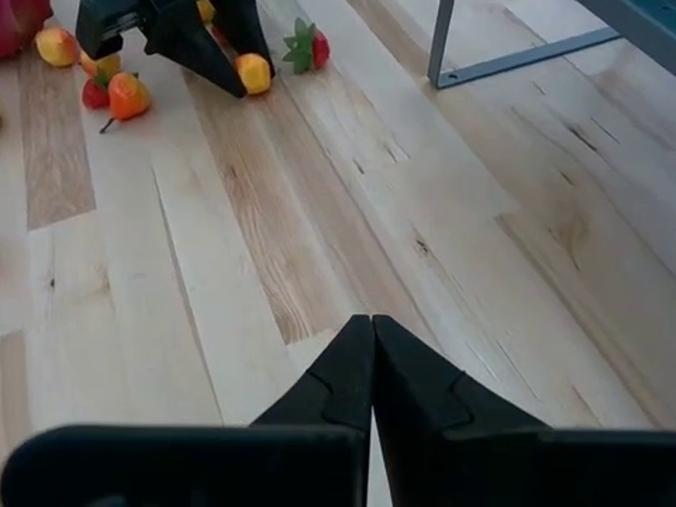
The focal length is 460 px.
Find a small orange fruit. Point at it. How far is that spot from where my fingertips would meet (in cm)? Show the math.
Where the fingertips would meet: pixel (373, 333), depth ~ 10.9 cm
Small orange fruit: pixel (251, 65), depth ~ 35.9 cm
Forward = object depth - fingertip depth = 35.9 - 10.9 = 25.0 cm
Right of the fingertips ~ -7.2 cm
Down from the fingertips ~ -16.9 cm
Distance = sqrt(forward**2 + right**2 + down**2) = sqrt(25.0**2 + (-7.2)**2 + (-16.9)**2) = 31.0 cm
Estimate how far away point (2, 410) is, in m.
0.241
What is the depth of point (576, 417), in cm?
22.9
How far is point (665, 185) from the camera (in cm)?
30.7
